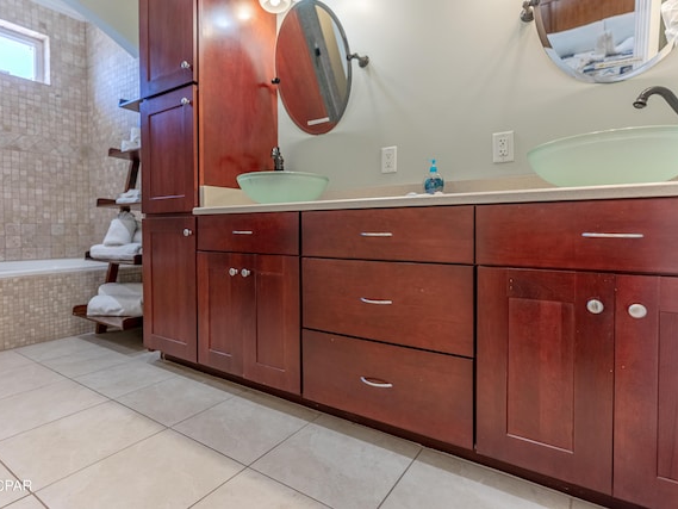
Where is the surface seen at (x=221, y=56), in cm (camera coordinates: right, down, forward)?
(-59, -98, 172)

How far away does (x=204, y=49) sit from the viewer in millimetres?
1650

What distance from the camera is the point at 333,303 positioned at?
4.12 ft

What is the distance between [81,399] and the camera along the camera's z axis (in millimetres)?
1492

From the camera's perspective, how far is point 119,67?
3.32 metres

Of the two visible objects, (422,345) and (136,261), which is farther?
(136,261)

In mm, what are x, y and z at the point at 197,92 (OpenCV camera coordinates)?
(-677, -772, 1647)

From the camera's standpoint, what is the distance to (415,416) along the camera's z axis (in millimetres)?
1112

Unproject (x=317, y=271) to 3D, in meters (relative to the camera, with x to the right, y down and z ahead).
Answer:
(-0.08, 0.06, 1.29)

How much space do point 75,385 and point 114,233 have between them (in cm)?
106

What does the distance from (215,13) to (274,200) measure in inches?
39.1

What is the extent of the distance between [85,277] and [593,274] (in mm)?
2920

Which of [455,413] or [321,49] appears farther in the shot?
[321,49]

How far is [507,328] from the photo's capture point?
97 centimetres

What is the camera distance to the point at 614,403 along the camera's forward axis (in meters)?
0.86

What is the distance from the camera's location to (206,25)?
65.1 inches

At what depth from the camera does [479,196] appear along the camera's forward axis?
39.2 inches

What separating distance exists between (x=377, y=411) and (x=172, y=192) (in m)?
1.40

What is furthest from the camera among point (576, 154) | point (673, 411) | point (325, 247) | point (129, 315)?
point (129, 315)

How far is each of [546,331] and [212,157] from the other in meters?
1.56

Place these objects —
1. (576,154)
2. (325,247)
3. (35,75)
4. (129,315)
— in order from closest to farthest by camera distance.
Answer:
1. (576,154)
2. (325,247)
3. (129,315)
4. (35,75)

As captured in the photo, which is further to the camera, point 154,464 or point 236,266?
point 236,266

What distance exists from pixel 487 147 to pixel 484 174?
113 millimetres
